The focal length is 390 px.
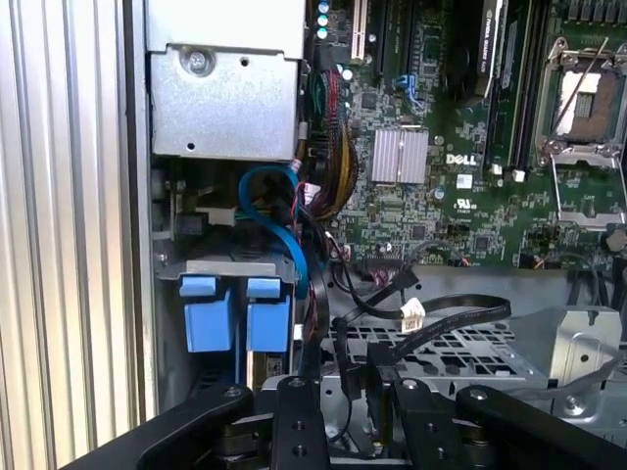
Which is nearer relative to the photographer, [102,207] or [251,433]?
[251,433]

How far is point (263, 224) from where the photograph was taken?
252 millimetres

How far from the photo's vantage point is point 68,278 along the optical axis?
1.125ft

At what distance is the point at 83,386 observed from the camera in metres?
0.364

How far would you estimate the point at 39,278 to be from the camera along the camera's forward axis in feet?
1.119

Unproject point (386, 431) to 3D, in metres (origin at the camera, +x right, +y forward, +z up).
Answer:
(0.022, 0.116, -0.058)

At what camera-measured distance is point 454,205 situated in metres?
0.331

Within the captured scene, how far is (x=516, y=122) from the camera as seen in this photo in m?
0.299

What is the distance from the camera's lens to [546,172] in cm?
33.0

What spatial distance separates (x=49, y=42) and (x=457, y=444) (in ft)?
1.272

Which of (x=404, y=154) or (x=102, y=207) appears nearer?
(x=404, y=154)

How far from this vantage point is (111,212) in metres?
0.335

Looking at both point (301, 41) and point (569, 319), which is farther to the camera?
point (569, 319)

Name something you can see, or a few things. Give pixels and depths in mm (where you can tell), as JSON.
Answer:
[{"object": "blue disk wire", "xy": [290, 241]}, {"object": "perforated metal cage", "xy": [490, 343], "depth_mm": 333}]

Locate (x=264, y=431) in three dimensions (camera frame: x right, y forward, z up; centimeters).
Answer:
(-1.4, 10.6, -5.3)

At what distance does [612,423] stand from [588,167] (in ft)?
0.674

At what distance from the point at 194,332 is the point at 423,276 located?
0.744 ft

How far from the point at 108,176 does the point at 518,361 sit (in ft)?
1.210
